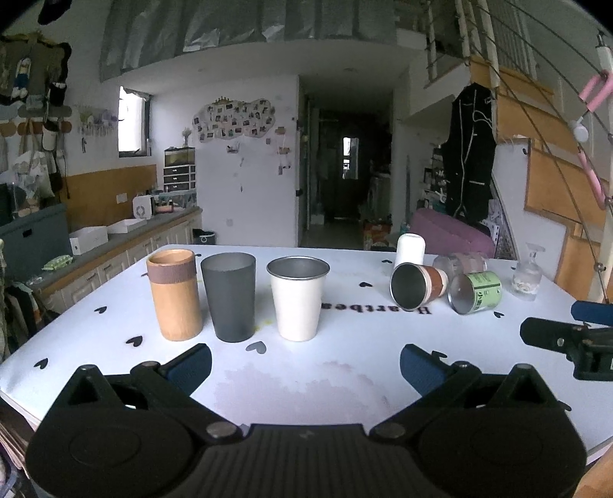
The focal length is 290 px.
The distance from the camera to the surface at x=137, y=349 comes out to 0.3 meters.
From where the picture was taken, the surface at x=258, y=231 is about 3.0 meters away.
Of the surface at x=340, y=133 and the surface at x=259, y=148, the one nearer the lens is the surface at x=259, y=148.
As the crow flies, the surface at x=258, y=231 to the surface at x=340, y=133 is 2.3 meters.
